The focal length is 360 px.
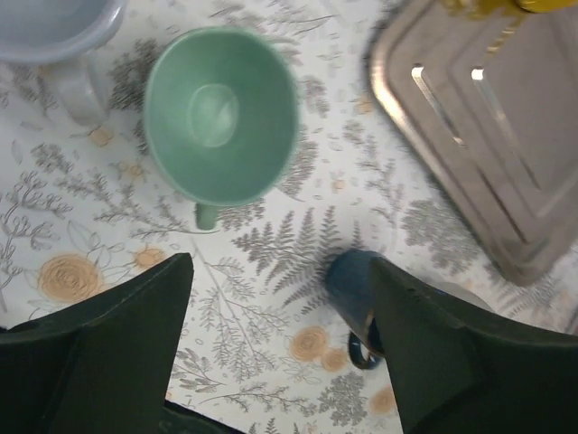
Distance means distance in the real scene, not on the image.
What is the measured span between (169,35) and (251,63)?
64 mm

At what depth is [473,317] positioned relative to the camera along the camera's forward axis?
8.2 centimetres

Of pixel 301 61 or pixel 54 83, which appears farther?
pixel 301 61

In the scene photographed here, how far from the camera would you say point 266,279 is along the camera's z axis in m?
0.31

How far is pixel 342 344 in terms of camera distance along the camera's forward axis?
36.0 cm

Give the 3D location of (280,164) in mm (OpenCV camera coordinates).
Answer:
(-1, -34, 212)

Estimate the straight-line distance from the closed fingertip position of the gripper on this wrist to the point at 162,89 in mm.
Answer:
119

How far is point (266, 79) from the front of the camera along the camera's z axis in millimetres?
207

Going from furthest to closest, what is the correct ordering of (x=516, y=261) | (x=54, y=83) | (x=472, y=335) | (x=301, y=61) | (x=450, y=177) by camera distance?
(x=516, y=261), (x=450, y=177), (x=301, y=61), (x=54, y=83), (x=472, y=335)

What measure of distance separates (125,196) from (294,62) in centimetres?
15.3

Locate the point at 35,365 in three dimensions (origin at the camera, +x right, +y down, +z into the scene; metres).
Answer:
(-0.039, 0.023, 0.056)

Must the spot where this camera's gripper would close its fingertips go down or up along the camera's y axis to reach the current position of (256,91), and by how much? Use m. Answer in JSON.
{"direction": "up", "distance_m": 0.099}

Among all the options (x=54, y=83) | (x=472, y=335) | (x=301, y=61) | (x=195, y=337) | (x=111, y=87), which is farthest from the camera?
(x=195, y=337)

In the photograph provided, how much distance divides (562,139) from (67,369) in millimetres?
459

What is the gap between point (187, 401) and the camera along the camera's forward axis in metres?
0.32

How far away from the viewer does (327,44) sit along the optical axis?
0.26m

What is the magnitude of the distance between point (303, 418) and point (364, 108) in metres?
0.32

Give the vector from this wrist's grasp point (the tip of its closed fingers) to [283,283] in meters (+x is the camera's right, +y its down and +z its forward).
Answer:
(0.002, 0.038, 0.163)

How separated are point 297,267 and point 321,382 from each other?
0.14 m

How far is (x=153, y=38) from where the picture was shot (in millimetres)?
221

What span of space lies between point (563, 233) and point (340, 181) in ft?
1.00

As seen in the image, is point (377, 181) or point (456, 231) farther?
point (456, 231)

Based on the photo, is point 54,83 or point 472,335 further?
point 54,83

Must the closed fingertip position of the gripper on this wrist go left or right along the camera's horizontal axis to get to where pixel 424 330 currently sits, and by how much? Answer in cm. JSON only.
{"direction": "right", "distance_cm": 3.8}

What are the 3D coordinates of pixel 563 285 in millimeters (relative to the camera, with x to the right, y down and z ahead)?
(364, 84, 452)

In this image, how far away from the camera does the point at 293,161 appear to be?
0.911 ft

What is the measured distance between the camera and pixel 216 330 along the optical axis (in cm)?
30.6
